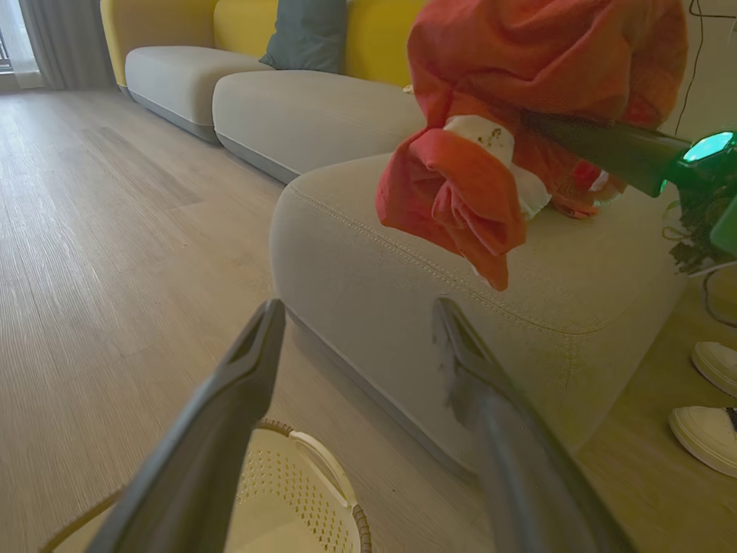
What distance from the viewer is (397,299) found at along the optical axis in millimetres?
474

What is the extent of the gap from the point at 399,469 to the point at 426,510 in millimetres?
68

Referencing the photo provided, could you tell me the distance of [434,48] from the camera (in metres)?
0.18

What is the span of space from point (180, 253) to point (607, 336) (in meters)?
1.00

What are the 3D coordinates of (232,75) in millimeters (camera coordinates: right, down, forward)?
(-545, -806, 1469)

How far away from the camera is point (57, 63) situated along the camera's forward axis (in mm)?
2542

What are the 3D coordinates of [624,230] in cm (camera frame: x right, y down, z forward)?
(35.0, -6.4, 50.6)

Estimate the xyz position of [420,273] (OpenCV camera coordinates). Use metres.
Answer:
(0.061, -0.003, 0.449)

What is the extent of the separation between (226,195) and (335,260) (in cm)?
94.8

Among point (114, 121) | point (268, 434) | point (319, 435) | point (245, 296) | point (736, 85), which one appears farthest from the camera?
point (114, 121)

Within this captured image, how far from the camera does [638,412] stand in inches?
28.49

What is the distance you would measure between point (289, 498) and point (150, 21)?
2746 millimetres

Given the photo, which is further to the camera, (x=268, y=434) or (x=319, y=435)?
(x=319, y=435)

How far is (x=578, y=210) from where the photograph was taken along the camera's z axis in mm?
501

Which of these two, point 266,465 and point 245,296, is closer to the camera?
point 266,465

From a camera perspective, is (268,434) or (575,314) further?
(268,434)

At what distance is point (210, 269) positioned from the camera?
3.171 feet

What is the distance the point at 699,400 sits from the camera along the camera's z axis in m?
0.75

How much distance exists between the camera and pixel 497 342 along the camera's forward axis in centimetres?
39.4

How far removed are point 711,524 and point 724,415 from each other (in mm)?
193

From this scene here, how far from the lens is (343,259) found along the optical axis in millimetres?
530

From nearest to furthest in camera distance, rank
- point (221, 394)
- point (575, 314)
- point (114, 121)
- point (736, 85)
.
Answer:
point (221, 394), point (575, 314), point (736, 85), point (114, 121)

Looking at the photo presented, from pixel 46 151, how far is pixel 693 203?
2.15m
